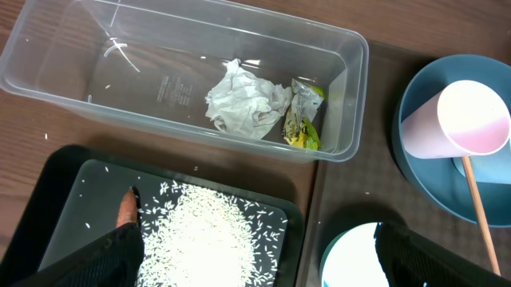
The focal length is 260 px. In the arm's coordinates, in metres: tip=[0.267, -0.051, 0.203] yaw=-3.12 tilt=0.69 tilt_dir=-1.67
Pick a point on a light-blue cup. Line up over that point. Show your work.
Light-blue cup: at (490, 166)
Where the gripper would land: (237, 214)
Gap right in the picture: about 0.271 m
Gap up in the picture: about 0.055 m
Picture right, in the arm's axes = (cos(yaw), sin(yaw)) = (cos(-3.12), sin(-3.12)) = (-1.000, -0.022)
Picture up, in the arm's axes = (-sin(yaw), cos(yaw)) = (0.022, -1.000)
Move = gap right * picture right + gap up * picture up = 0.271 * (-1.000, -0.022) + 0.055 * (0.022, -1.000) = (-0.270, -0.061) m
Target = tip + move = (0.267, -0.051) + (-0.270, -0.061) = (-0.003, -0.112) m
Distance to move = sqrt((-0.270)^2 + (-0.061)^2) = 0.277 m
Already lined up (within 0.02 m)? 0.277 >= 0.02, so no
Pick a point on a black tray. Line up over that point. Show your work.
Black tray: at (25, 251)
Where the gripper would land: (237, 214)
Gap right in the picture: about -0.209 m
Gap up in the picture: about -0.037 m
Picture right, in the arm's axes = (cos(yaw), sin(yaw)) = (cos(-3.12), sin(-3.12)) = (-1.000, -0.022)
Picture up, in the arm's axes = (-sin(yaw), cos(yaw)) = (0.022, -1.000)
Move = gap right * picture right + gap up * picture up = -0.209 * (-1.000, -0.022) + (-0.037) * (0.022, -1.000) = (0.208, 0.042) m
Target = tip + move = (0.267, -0.051) + (0.208, 0.042) = (0.475, -0.009) m
Distance to move = sqrt(0.208^2 + 0.042^2) = 0.212 m
Already lined up (within 0.02 m)? 0.212 >= 0.02, so no
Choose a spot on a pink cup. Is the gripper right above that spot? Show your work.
Pink cup: at (458, 127)
Where the gripper would land: (237, 214)
Gap right in the picture: about 0.233 m
Gap up in the picture: about 0.095 m
Picture right, in the arm's axes = (cos(yaw), sin(yaw)) = (cos(-3.12), sin(-3.12)) = (-1.000, -0.022)
Picture up, in the arm's axes = (-sin(yaw), cos(yaw)) = (0.022, -1.000)
Move = gap right * picture right + gap up * picture up = 0.233 * (-1.000, -0.022) + 0.095 * (0.022, -1.000) = (-0.231, -0.100) m
Target = tip + move = (0.267, -0.051) + (-0.231, -0.100) = (0.036, -0.151) m
Distance to move = sqrt((-0.231)^2 + (-0.100)^2) = 0.252 m
Lined up (within 0.02 m)? 0.252 >= 0.02, so no
